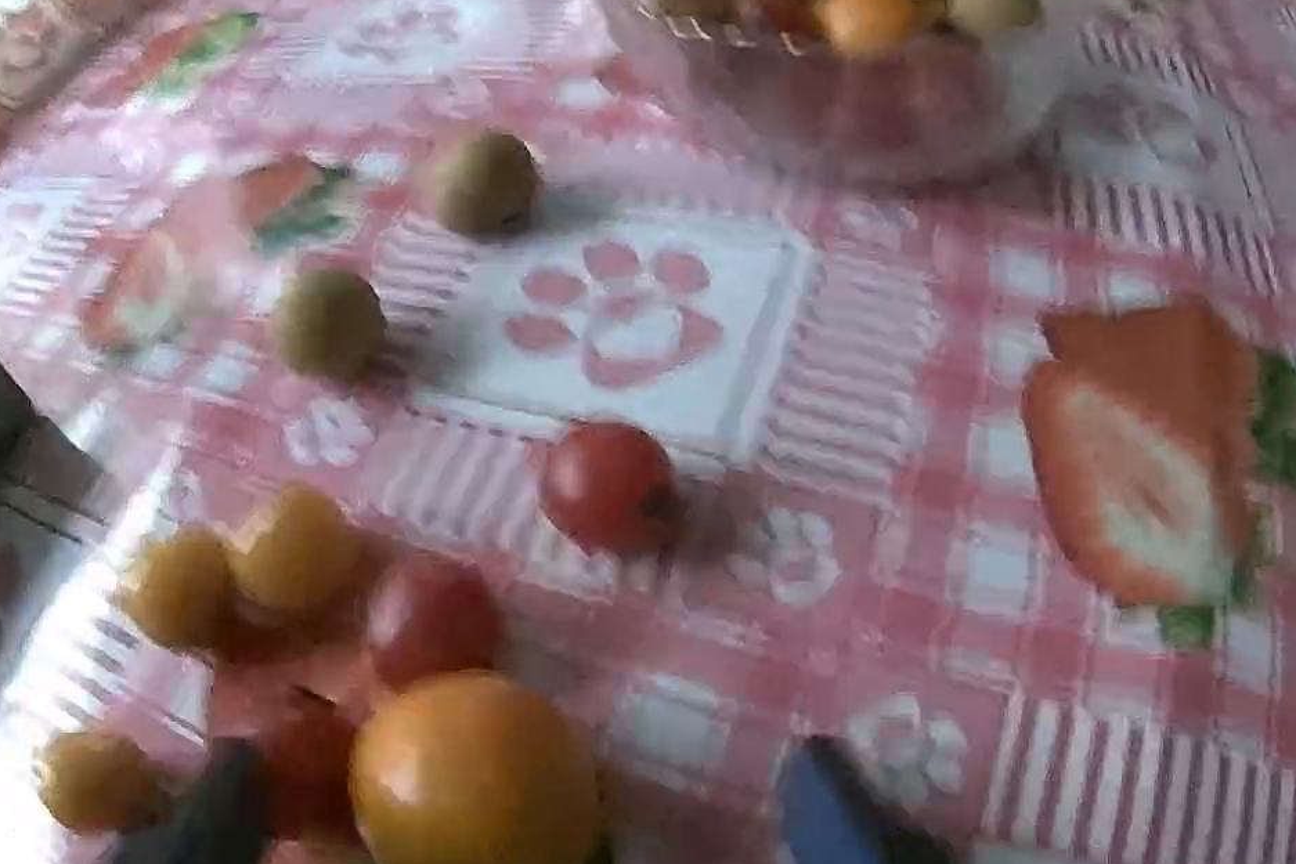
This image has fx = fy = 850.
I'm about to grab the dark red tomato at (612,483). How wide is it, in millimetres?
23
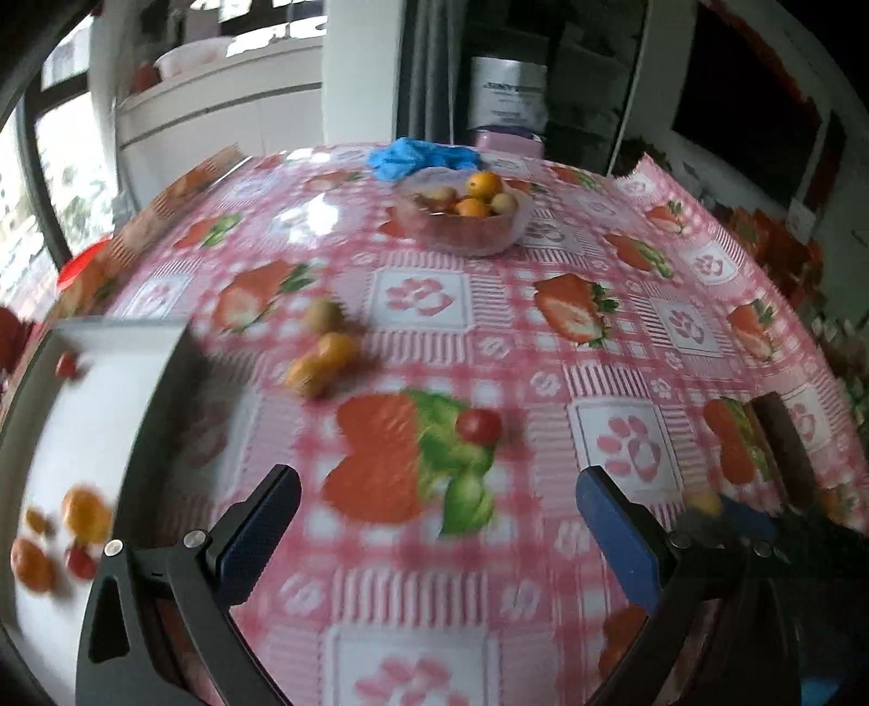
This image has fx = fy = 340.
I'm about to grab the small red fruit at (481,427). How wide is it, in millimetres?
24
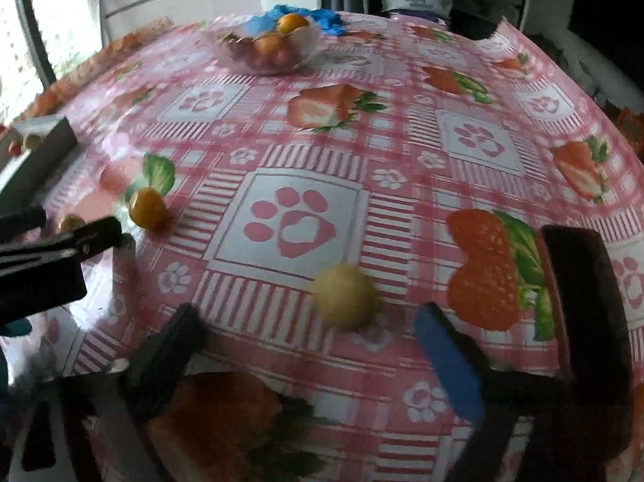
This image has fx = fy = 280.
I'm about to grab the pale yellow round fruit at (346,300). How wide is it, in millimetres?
26
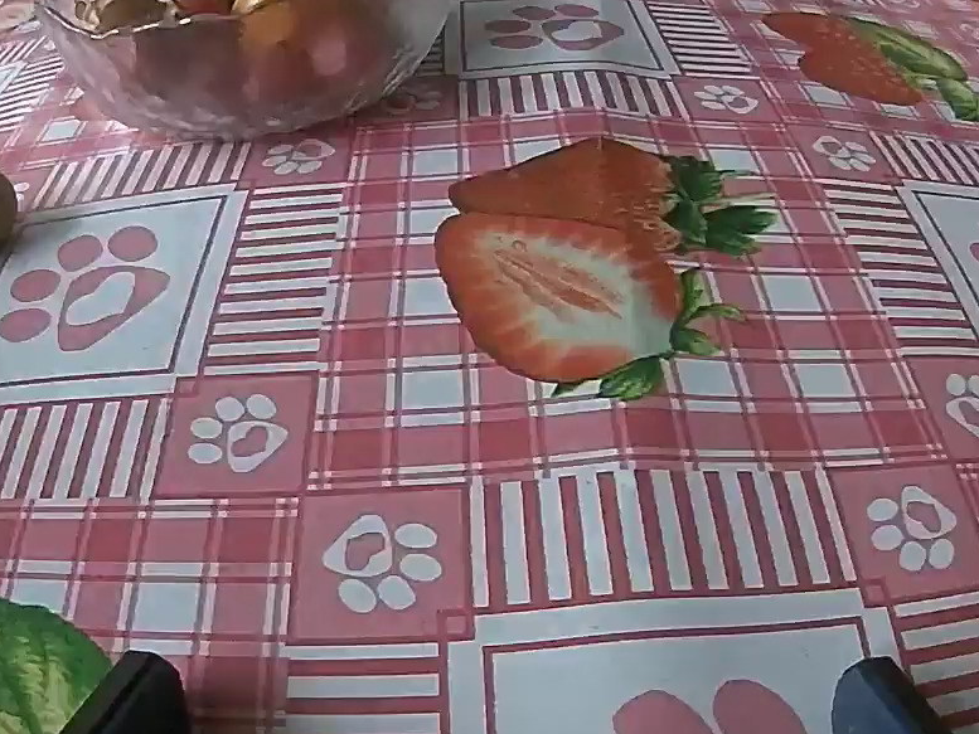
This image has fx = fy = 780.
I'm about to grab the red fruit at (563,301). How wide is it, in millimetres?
49
